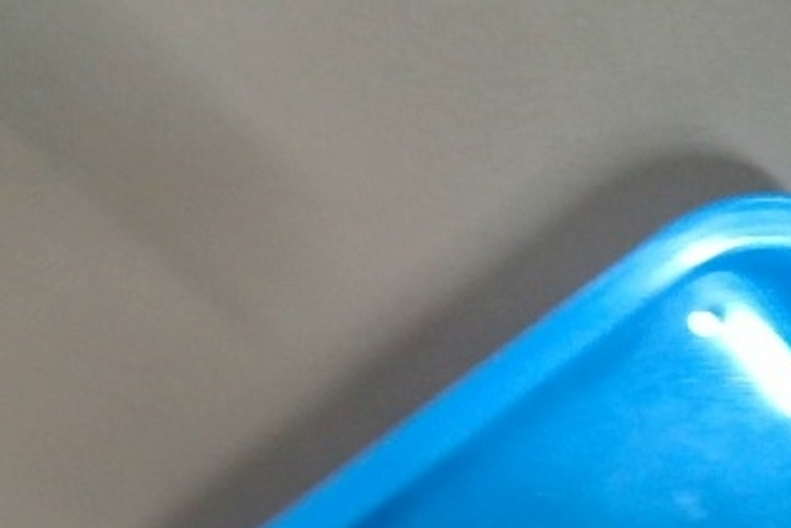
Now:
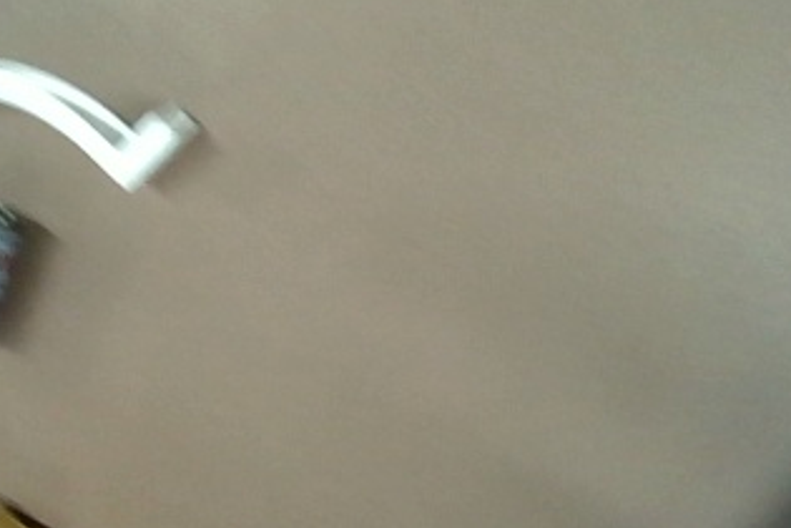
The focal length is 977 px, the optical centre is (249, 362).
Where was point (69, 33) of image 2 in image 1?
out of view
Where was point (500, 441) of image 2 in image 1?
[187, 97]
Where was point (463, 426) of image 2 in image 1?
[147, 68]
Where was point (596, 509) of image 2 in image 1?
[279, 209]
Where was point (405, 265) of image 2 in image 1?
out of view
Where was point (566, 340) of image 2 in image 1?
out of view
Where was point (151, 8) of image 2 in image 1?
out of view
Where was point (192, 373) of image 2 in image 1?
out of view
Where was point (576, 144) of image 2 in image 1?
out of view
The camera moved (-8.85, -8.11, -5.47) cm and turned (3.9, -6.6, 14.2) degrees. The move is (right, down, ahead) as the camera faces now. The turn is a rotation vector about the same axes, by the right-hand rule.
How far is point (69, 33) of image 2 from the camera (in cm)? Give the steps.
Match in image 1: out of view, so can't triangulate
Estimated depth ~ 32.5 cm
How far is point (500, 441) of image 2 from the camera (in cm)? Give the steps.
Match in image 1: (187, 97)
Lens distortion: small
With the camera's turn undone = (187, 97) rotated by (-3.9, 6.6, -14.2) degrees = (245, 177)
Shift in y = 177 - 441 = -264 px
Pixels from centre = 177 - 362 = -185 px
Depth = (focal length * move down - pixels from centre * move ahead) / shift = (977 * (-8.11) - (-185) * (-5.47)) / (-264) = (-7923.47 - 1011.95) / (-264) = -8935.42 / (-264) = 33.8 cm
